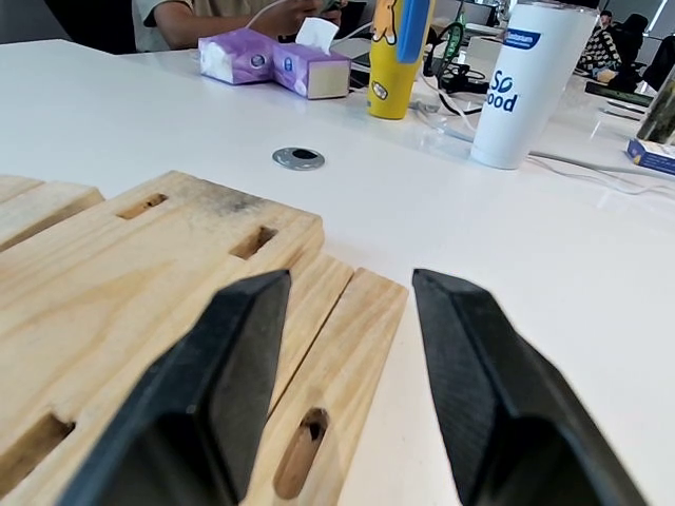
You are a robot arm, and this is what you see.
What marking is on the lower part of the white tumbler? It has blue lettering that reads "So Good".
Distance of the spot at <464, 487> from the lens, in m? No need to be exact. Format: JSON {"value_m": 0.07}
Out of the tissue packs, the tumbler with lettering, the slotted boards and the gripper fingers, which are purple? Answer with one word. Tissues
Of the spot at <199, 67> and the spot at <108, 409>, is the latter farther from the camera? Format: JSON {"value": false}
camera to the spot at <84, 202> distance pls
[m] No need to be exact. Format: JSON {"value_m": 0.21}
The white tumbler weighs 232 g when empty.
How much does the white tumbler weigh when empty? 232 g
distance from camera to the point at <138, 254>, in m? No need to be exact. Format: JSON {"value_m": 0.18}
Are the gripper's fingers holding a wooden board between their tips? No, nothing is gripped.
